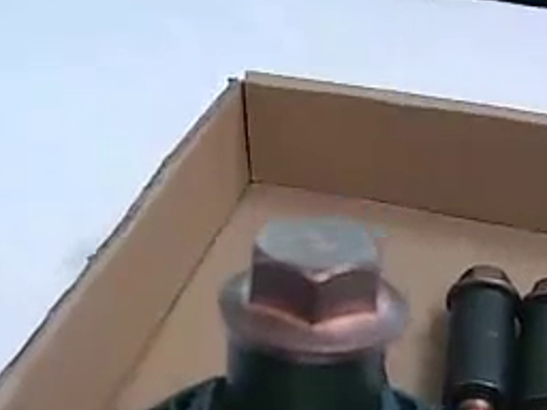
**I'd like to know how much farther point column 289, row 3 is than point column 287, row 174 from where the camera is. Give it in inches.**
5.4 inches

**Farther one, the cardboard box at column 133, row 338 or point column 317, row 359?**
the cardboard box at column 133, row 338

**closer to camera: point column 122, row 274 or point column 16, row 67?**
point column 122, row 274

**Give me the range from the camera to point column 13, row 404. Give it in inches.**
9.5 inches

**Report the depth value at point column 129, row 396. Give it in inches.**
11.4 inches

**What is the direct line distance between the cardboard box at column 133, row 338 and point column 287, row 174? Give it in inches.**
3.9 inches

